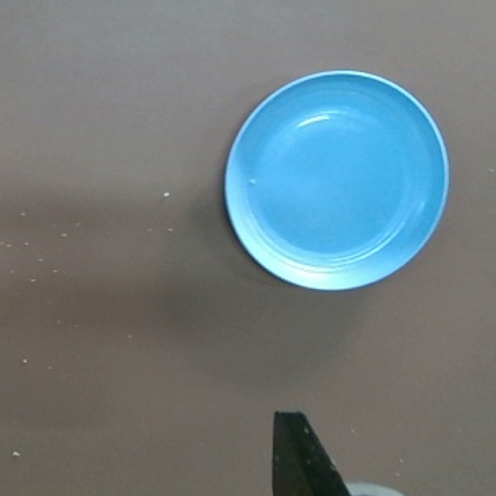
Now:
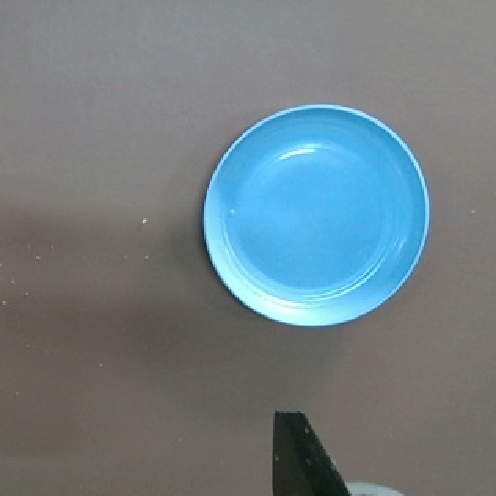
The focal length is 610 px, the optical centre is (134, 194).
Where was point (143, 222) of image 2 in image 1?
[166, 195]
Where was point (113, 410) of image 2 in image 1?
[144, 379]
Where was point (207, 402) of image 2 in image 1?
[236, 368]
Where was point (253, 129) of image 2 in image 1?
[271, 98]
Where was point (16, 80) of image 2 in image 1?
[34, 61]
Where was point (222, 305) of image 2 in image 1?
[246, 273]
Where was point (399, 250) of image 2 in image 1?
[419, 211]
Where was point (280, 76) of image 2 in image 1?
[295, 44]
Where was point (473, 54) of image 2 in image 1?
[488, 12]
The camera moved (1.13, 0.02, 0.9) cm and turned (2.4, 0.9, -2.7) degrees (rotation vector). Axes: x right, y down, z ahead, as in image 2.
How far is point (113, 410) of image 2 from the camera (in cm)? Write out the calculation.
Match in image 1: (144, 379)
Lens distortion: small
Corrected for the turn = (144, 379) rotated by (-2.4, -0.9, 2.7) degrees = (125, 407)
Shift in x = 125 - 113 = 12 px
Pixels from centre = 125 - 134 = -9 px
Depth = (focal length * move right - pixels from centre * move ahead) / shift = (610 * 1.13 - (-9) * 0.9) / 12 = (689.3 - (-8.1)) / 12 = 697.4 / 12 = 58.1 cm
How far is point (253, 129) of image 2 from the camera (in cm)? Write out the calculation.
Match in image 1: (271, 98)
Lens distortion: small
Corrected for the turn = (271, 98) rotated by (-2.4, -0.9, 2.7) degrees = (264, 131)
Shift in x = 264 - 253 = 11 px
Pixels from centre = 264 - 134 = 130 px
Depth = (focal length * move right - pixels from centre * move ahead) / shift = (610 * 1.13 - 130 * 0.9) / 11 = (689.3 - 117) / 11 = 572.3 / 11 = 52.0 cm
